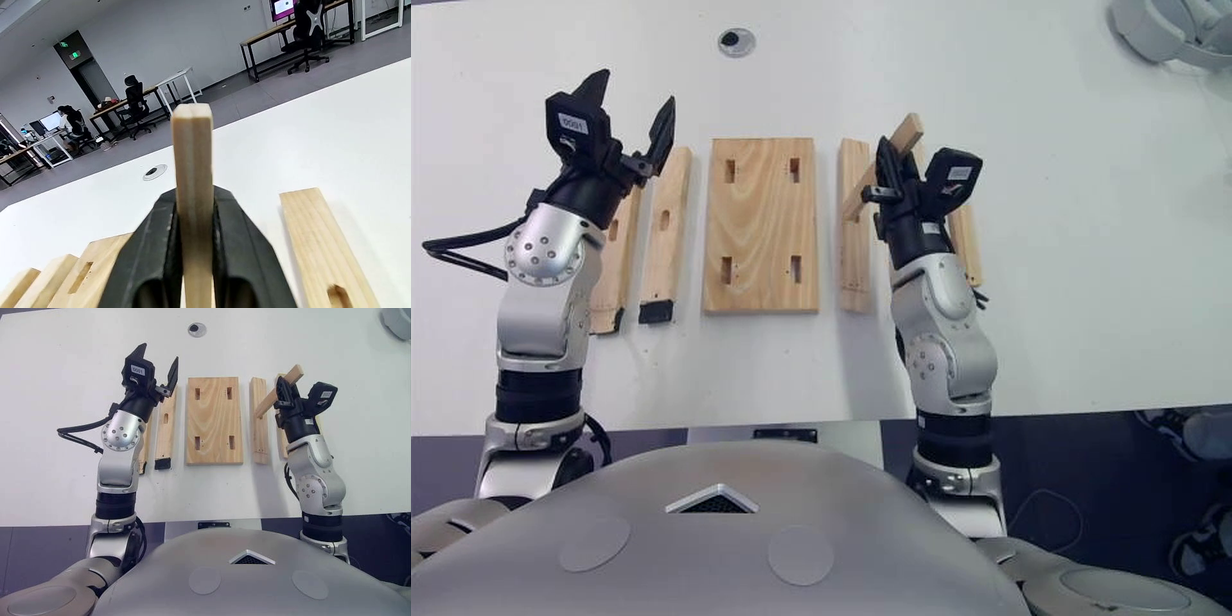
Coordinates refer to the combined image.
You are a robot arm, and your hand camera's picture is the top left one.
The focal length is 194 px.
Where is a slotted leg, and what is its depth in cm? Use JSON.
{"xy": [320, 237], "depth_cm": 15.1}
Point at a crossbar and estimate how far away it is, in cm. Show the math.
Pixel: (192, 193)
Opposite edges: (176, 207), (213, 204)
Span in pixels = sqrt((213 - 176)^2 + (207 - 204)^2) = 37 px
Physical span ≈ 1.3 cm
Distance = focal length * physical span / span in pixels = 194 * 1.3 / 37 = 6.8 cm
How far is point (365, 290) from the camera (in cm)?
11.5
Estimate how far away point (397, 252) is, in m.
0.13
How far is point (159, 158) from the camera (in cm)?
45.4
